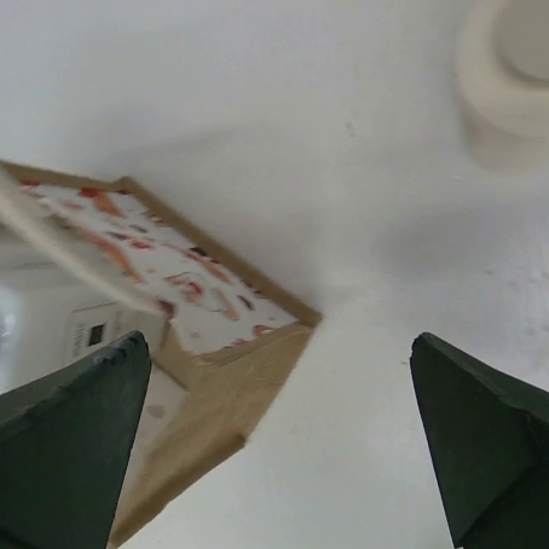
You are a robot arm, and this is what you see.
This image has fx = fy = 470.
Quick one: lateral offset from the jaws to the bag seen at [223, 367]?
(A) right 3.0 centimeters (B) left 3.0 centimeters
(B)
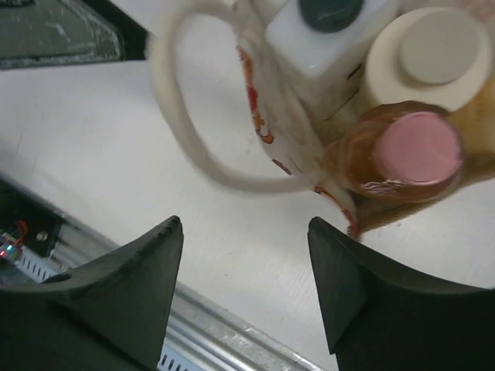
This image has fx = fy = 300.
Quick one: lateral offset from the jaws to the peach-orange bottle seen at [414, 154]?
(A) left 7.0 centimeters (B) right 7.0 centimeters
(B)
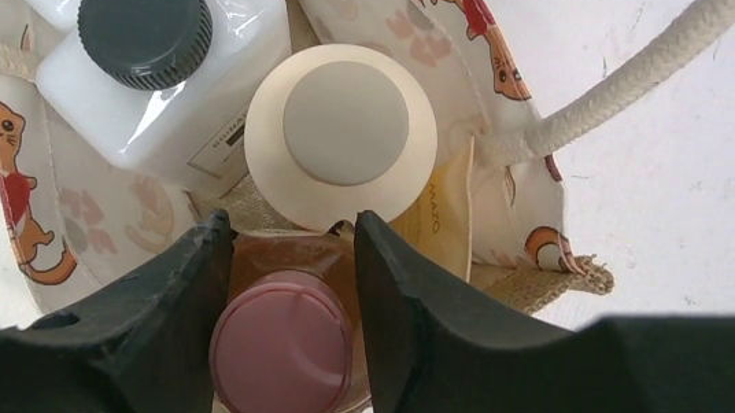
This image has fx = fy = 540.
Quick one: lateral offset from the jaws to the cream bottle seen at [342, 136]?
right 1.5 centimeters
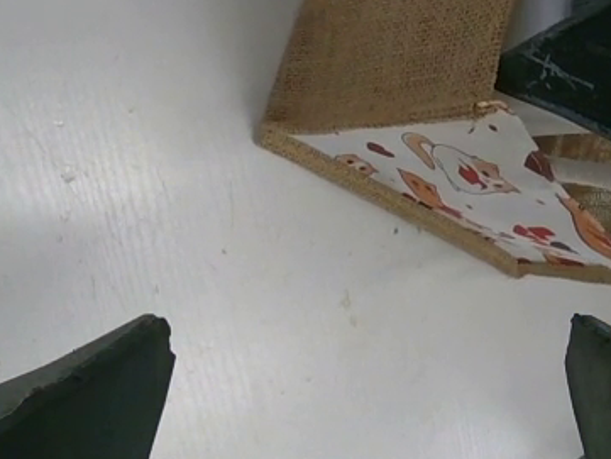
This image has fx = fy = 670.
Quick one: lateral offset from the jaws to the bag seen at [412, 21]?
right 1.5 centimeters
